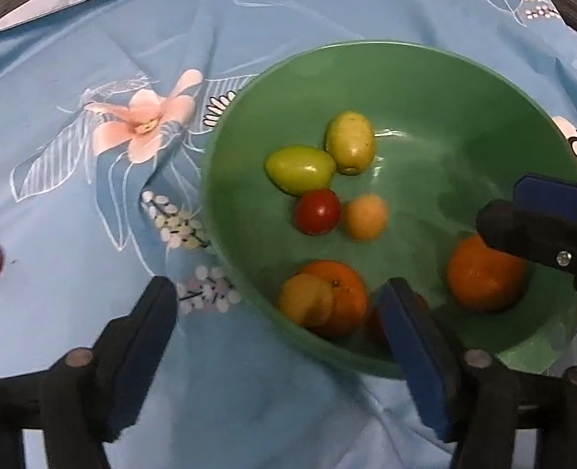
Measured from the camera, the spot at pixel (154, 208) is 8 inches away.
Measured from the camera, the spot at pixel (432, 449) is 6 inches away.
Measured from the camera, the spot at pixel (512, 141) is 8 inches away.
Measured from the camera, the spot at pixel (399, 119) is 10 inches away.
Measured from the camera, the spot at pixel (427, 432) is 7 inches away.
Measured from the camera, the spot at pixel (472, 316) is 8 inches away.
